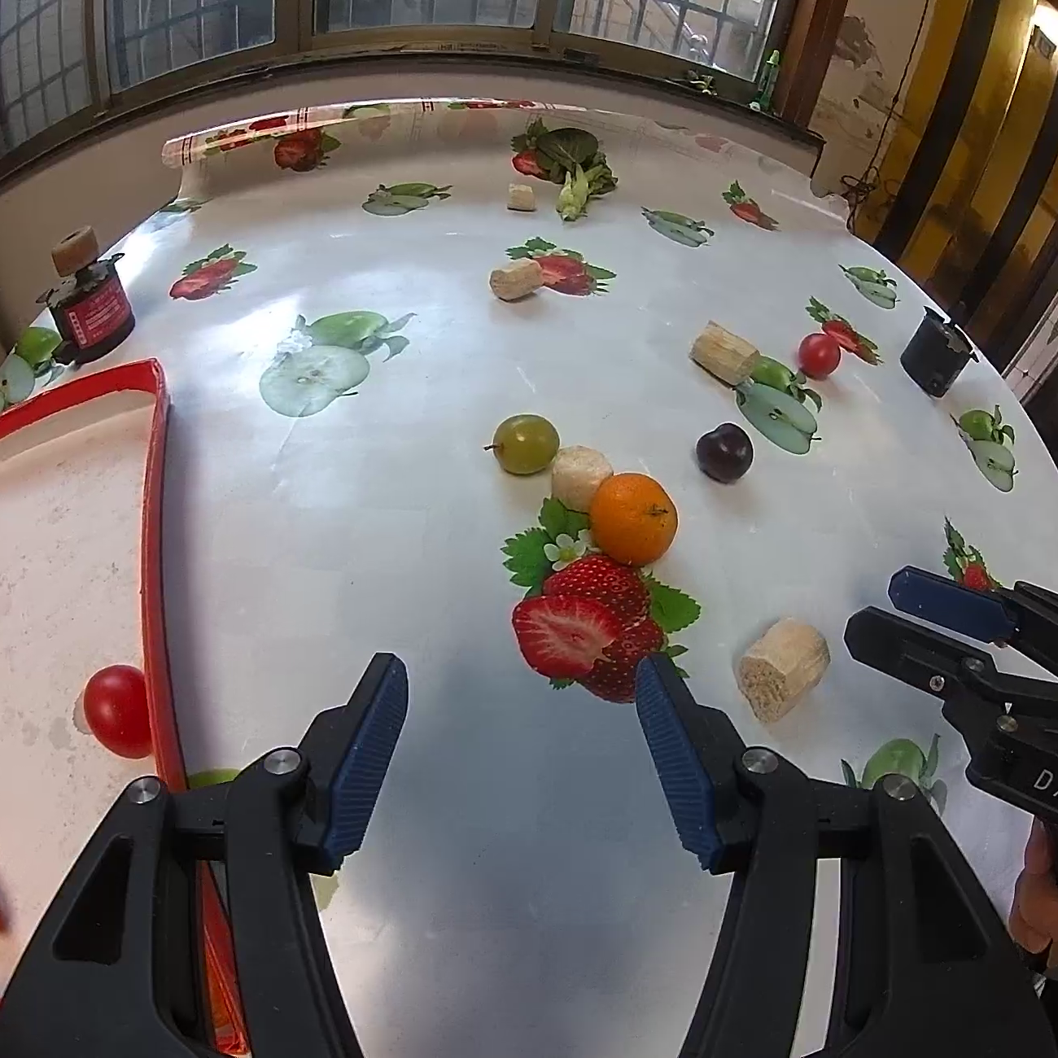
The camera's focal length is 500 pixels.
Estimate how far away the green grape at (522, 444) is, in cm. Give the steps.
True size ≈ 2.7 cm
Endpoints: (498, 461), (553, 425)
Size in pixels = sqrt((553 - 498)^2 + (461 - 425)^2) = 66 px
Depth = focal length * true size / size in pixels = 500 * 2.7 / 66 = 20.5 cm
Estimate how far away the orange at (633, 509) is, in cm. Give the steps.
True size ≈ 3.5 cm
Endpoints: (633, 473), (633, 566)
Size in pixels = 566 - 473 = 93 px
Depth = focal length * true size / size in pixels = 500 * 3.5 / 93 = 18.8 cm
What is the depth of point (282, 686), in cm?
15.8
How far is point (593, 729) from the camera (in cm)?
16.4
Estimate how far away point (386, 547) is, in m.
0.192
